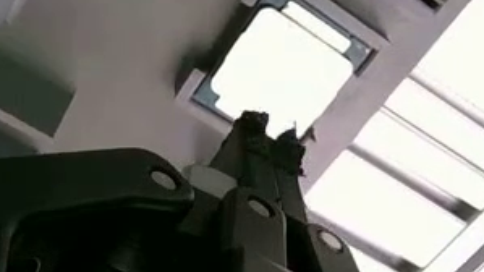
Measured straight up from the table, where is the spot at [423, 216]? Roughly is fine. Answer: 0 centimeters.
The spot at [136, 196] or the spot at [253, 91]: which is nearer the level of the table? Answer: The spot at [253, 91].
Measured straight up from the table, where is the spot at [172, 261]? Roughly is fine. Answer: 16 centimeters.
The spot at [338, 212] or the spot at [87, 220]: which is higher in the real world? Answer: The spot at [87, 220].
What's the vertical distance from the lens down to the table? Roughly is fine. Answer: 25 centimeters.
